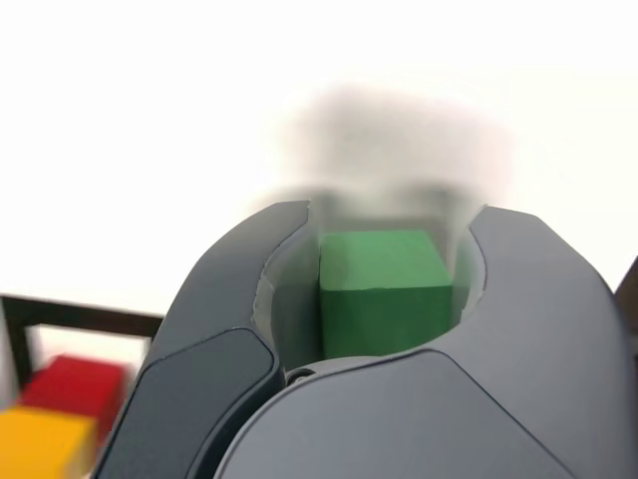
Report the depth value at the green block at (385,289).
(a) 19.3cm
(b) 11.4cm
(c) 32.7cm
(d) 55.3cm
b
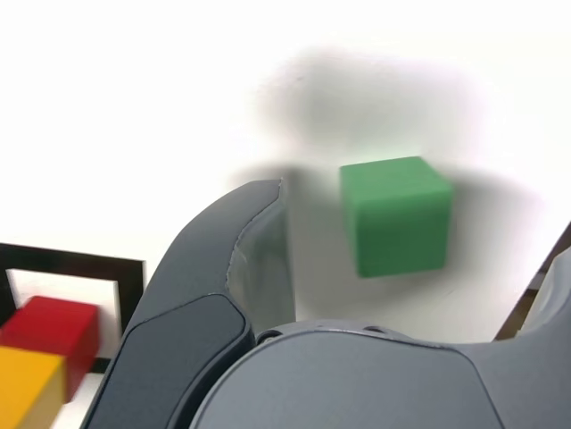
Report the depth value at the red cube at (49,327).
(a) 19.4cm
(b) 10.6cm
a
